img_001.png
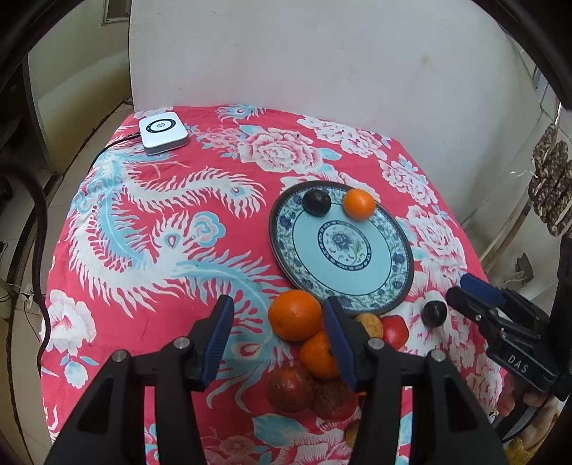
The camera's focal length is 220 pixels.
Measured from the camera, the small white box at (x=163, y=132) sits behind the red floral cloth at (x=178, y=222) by 1.9 inches.
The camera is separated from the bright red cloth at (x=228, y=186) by 8.4 inches.
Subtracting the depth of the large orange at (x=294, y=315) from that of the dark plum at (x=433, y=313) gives 1.3 inches.
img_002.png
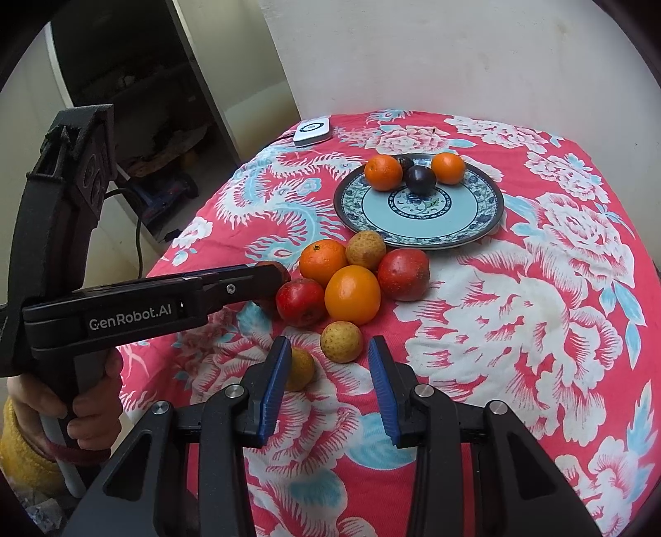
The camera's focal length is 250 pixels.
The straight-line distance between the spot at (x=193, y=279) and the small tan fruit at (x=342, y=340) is 3.0 inches.
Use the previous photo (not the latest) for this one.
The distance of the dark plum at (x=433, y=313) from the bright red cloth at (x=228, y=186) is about 9.3 inches.
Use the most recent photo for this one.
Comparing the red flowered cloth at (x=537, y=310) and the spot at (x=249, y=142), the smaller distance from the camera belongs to the red flowered cloth at (x=537, y=310).
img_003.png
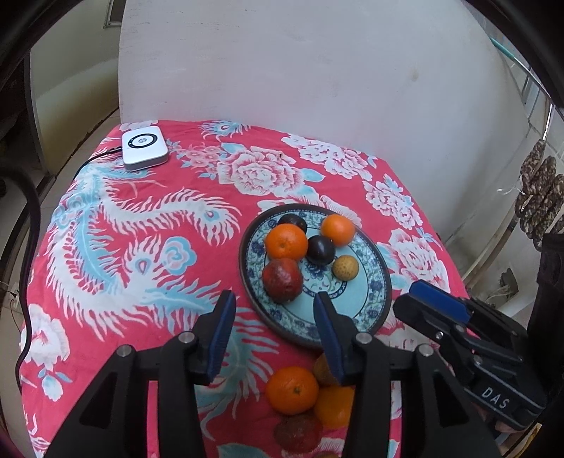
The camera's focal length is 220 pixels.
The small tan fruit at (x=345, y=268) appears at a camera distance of 7.0 inches.
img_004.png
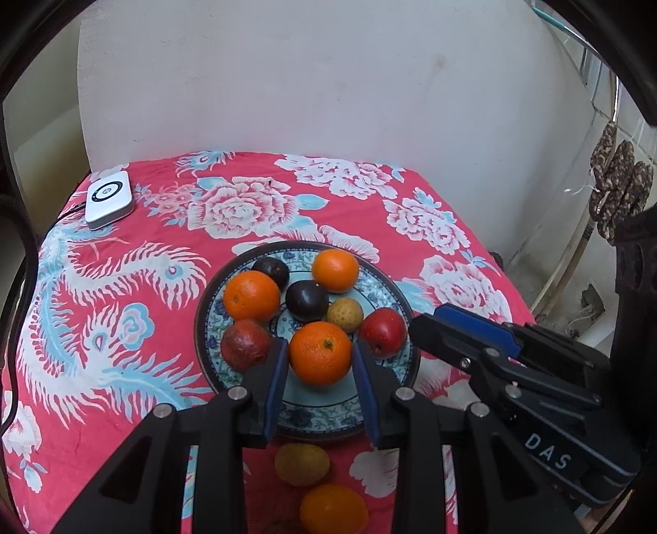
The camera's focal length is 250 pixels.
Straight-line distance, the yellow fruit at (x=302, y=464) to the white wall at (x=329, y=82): 15.4 inches.
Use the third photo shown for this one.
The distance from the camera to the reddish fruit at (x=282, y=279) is 5.7 inches.
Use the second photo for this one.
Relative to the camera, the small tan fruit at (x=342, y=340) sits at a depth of 5.0 inches.
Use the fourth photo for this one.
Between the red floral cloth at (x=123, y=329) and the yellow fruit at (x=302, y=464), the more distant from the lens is the red floral cloth.
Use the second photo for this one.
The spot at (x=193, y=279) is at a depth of 3.4 inches.
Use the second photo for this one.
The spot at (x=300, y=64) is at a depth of 13.9 inches.
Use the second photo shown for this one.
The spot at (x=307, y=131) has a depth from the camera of 14.3 inches.
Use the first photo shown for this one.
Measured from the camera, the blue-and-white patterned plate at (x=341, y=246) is 7.7 inches away.
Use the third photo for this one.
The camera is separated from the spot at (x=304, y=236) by 6.8 inches.
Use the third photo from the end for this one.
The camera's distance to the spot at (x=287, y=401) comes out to 5.1 inches.
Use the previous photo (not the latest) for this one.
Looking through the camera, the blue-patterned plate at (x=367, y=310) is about 6.9 inches away.
